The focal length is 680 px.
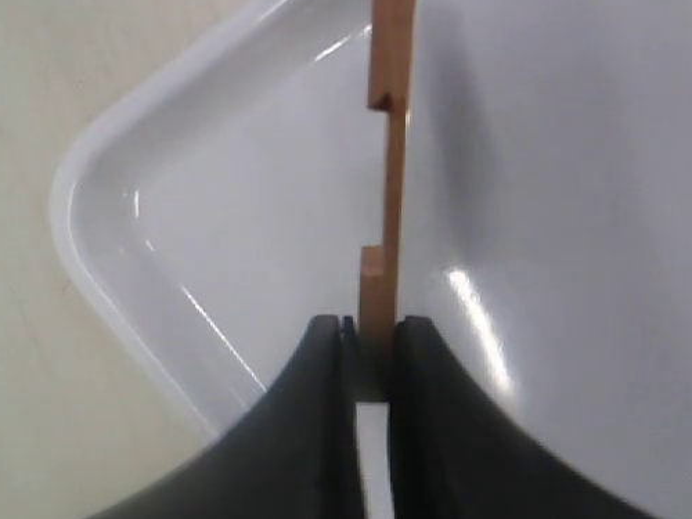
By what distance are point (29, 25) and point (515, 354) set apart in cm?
15.1

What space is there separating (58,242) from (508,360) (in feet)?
0.412

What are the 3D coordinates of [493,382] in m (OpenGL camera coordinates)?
(0.040, -0.033, -0.184)

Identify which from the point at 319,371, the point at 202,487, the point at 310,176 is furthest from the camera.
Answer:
the point at 310,176

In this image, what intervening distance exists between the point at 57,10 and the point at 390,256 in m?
0.117

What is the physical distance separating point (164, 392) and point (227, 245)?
49 mm

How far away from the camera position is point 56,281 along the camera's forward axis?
0.195 m

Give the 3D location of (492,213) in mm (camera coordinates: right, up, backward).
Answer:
(37, 12, -171)

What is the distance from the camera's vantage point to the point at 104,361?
20.0cm

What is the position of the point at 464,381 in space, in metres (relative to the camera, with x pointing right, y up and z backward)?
(0.016, -0.017, -0.095)

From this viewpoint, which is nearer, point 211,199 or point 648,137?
point 648,137

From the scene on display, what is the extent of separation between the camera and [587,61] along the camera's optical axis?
158 millimetres

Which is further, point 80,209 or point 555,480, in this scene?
point 80,209

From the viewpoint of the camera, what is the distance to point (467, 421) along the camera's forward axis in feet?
0.269

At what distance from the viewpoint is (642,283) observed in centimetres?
17.0

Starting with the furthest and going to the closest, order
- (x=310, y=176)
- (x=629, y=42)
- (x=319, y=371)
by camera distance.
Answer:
(x=310, y=176), (x=629, y=42), (x=319, y=371)

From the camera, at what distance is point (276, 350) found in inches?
7.50

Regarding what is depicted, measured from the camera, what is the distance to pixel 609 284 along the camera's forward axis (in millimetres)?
171

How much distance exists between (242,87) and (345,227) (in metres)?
0.044

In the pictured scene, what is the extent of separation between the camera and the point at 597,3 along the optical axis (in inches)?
6.06

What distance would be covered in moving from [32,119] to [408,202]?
10.1cm

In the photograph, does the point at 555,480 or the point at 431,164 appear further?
the point at 431,164

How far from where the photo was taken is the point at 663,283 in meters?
0.169
